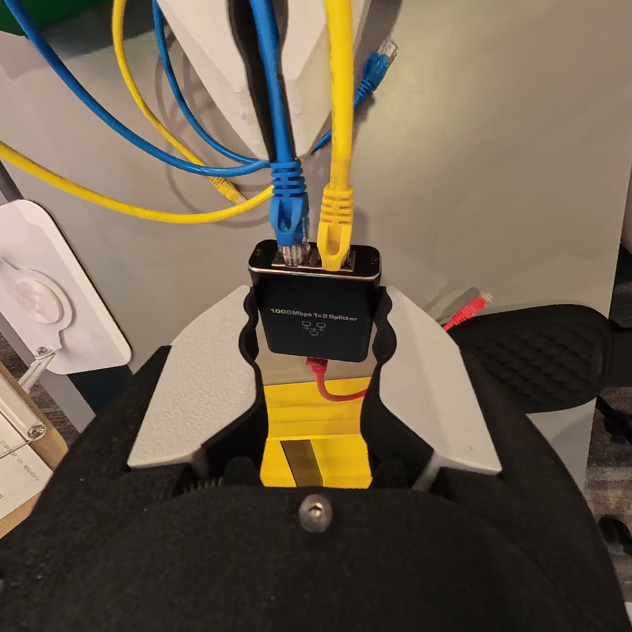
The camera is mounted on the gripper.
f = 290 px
Question: depth from camera for the small black boxy switch at pixel (315,315)
Answer in m.
Answer: Around 0.127 meters

Question: Now determine: the surface at (573,474) or the surface at (222,324), which is farther from the camera?
Answer: The surface at (573,474)

Question: Of the surface at (155,239) and the surface at (289,629), is the latter farther from the camera?
Answer: No

